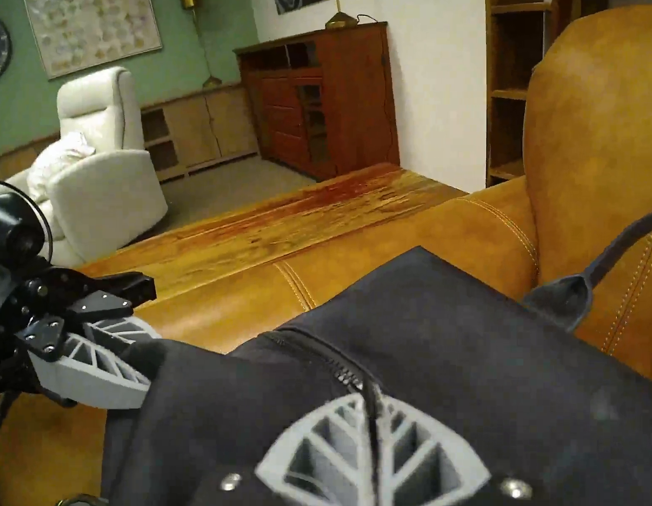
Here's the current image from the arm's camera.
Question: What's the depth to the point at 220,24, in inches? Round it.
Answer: 155

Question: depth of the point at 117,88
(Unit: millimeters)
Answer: 2408

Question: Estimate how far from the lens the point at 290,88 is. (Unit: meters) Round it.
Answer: 2.74

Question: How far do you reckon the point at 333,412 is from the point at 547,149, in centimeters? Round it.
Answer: 49

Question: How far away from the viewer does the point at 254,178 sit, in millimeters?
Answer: 3285

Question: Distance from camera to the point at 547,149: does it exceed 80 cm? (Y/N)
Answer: N

